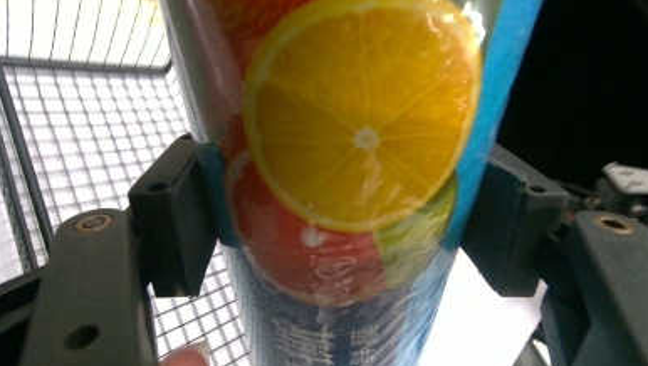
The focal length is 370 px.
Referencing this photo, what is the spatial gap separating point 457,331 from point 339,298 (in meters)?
0.412

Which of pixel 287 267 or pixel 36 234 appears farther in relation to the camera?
pixel 36 234

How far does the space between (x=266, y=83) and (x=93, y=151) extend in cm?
25.4

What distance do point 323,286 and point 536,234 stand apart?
49 millimetres

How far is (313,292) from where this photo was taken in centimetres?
8.2

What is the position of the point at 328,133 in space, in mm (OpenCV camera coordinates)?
(1, -9, 63)

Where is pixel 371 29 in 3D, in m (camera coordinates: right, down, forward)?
(0.007, -0.023, 0.055)

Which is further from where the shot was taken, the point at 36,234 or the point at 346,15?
the point at 36,234

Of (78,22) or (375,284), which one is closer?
(375,284)

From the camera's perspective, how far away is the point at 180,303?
0.814 feet

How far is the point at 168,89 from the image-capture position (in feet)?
1.084

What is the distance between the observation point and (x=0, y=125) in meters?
0.230

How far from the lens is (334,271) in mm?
78

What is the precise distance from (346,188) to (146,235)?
0.044 m

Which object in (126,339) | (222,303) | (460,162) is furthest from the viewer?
(222,303)

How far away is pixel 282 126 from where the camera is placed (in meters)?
0.064

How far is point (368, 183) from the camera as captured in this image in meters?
0.068

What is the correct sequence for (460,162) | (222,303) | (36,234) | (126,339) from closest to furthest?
(126,339), (460,162), (36,234), (222,303)

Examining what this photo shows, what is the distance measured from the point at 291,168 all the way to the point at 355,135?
0.52 inches

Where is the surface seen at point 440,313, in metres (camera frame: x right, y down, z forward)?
(0.137, 0.153, 0.428)

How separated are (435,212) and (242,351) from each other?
9.16 inches

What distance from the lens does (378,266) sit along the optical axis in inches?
3.12

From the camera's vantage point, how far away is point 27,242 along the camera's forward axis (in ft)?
0.666
